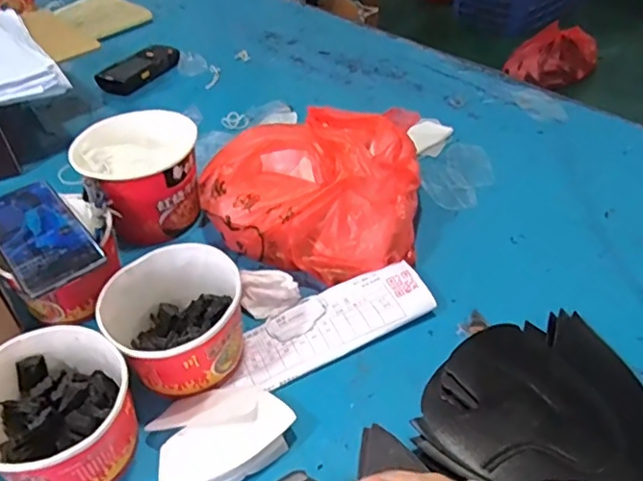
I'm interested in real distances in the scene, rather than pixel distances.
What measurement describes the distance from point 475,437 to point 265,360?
190 millimetres

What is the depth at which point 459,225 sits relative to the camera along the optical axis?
64.7 centimetres

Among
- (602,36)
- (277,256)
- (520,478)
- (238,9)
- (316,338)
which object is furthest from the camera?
(602,36)

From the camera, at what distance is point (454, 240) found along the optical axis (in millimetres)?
628

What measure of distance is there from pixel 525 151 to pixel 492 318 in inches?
11.26

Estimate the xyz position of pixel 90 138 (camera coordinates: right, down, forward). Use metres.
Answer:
(-0.253, -0.113, 0.637)

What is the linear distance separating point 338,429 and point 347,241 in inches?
7.06

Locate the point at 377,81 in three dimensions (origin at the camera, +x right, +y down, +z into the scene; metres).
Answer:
(0.089, -0.252, 0.918)

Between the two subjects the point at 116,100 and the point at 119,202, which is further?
the point at 116,100

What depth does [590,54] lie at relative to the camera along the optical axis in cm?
230.0

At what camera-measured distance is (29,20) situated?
0.914m

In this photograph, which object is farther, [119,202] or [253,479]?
[119,202]

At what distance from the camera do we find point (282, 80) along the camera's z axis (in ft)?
3.091

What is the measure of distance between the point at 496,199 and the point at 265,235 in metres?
0.280

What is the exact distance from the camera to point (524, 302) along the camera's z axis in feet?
1.821

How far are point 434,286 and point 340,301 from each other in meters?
0.099

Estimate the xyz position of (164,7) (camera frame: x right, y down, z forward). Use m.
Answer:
(-0.334, -0.495, 1.230)

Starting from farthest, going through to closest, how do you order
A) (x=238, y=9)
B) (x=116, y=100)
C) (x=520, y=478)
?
(x=238, y=9) → (x=116, y=100) → (x=520, y=478)

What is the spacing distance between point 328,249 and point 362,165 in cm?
9.0

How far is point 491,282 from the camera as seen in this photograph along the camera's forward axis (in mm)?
578

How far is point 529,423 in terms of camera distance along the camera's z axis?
0.442 meters

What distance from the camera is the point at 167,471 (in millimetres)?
436

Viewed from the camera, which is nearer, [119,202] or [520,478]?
[520,478]
